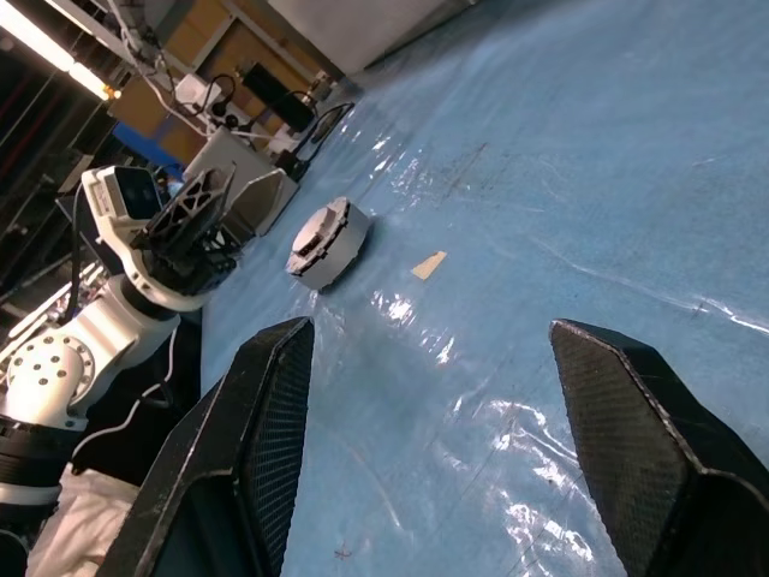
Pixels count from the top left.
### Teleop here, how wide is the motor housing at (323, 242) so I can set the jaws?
8.7 cm

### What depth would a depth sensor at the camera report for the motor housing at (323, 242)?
42.6 cm, roughly.

